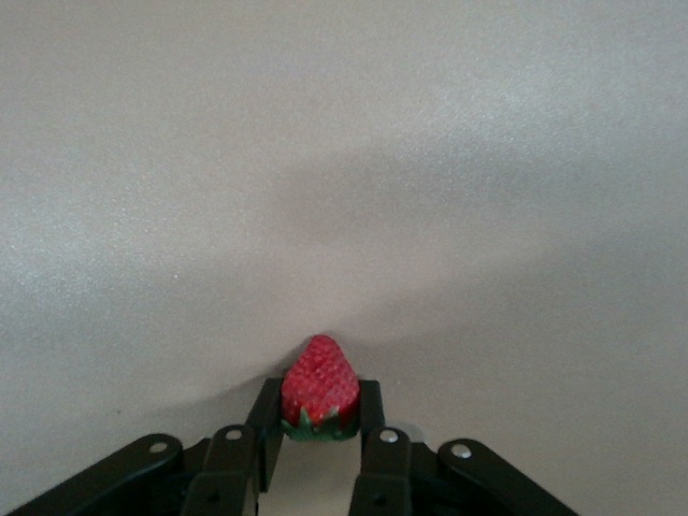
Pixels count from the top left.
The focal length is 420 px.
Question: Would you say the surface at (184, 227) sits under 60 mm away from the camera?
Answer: No

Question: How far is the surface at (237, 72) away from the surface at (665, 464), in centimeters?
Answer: Best guess: 24.0 cm.

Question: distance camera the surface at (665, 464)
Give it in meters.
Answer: Around 0.182 m.

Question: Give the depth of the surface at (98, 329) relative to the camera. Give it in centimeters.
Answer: It's 15.1 cm away.

